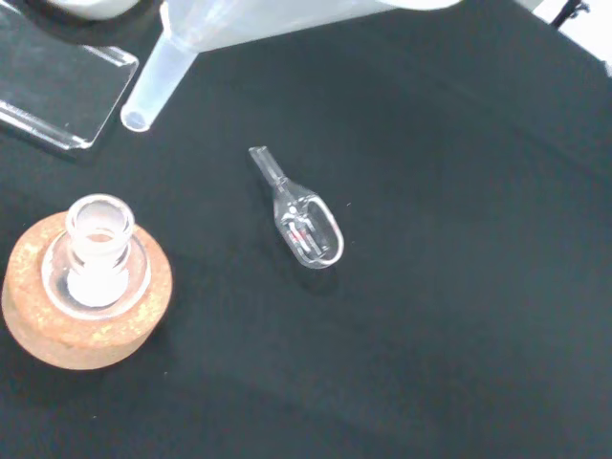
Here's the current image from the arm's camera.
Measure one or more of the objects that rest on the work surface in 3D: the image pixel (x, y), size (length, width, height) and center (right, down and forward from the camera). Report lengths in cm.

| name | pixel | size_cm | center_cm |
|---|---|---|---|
| clear glass scoop | [307, 225] | [10.1, 3.0, 2.5] | [-1.1, -1.7, 41.6] |

